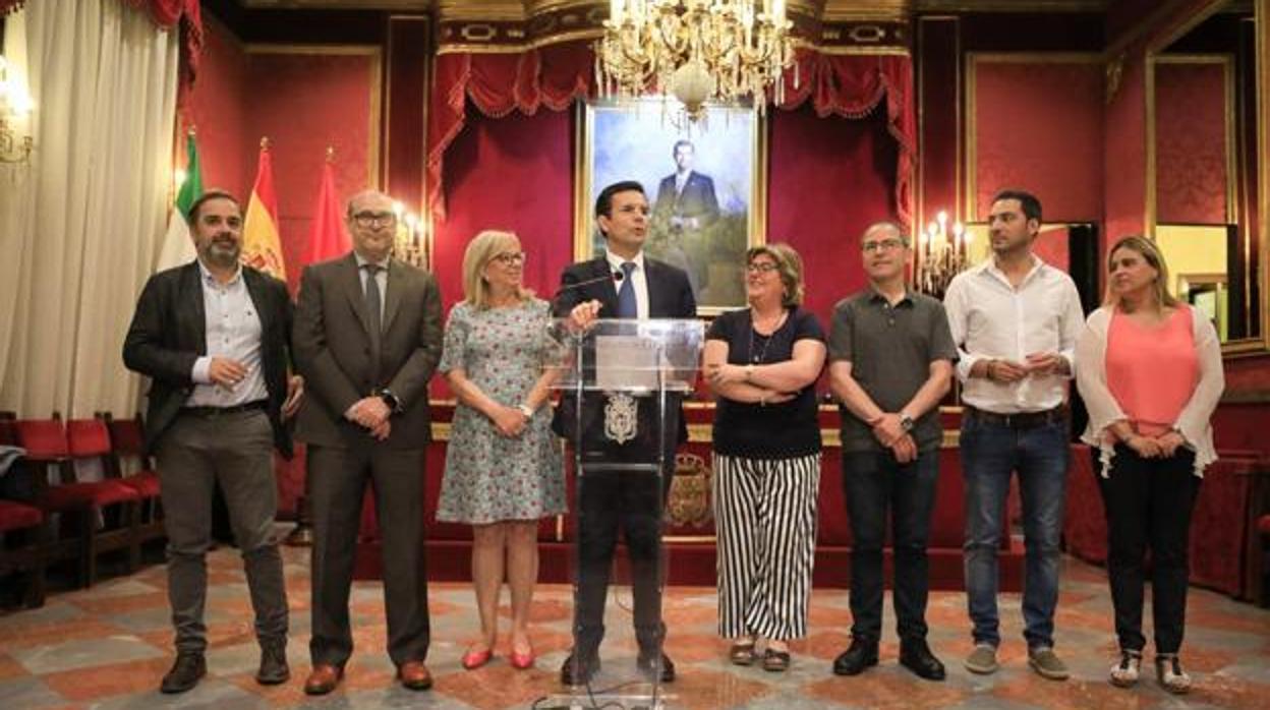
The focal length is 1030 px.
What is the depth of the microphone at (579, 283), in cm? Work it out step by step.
Edges: (561, 280), (623, 282)
Actual size parallel to the image plane: about 19.5 cm
Size in the image = sqrt((623 - 561)^2 + (282 - 280)^2) = 62 px
Depth = focal length * actual size / size in the image = 1030 * 19.5 / 62 = 324.0 cm
